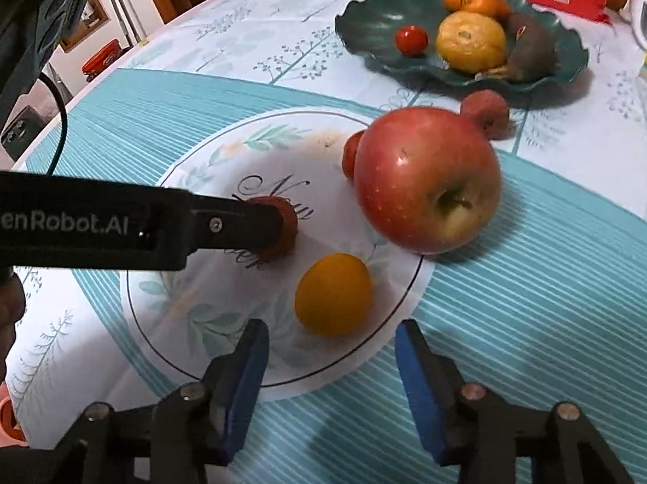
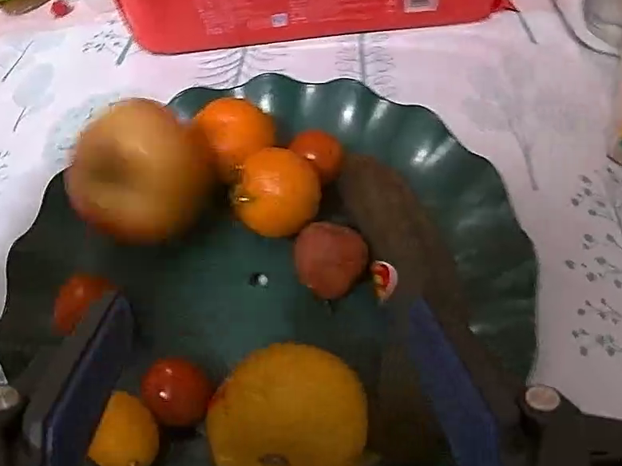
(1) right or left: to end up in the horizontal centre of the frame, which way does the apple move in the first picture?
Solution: Left
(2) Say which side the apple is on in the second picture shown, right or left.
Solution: Left
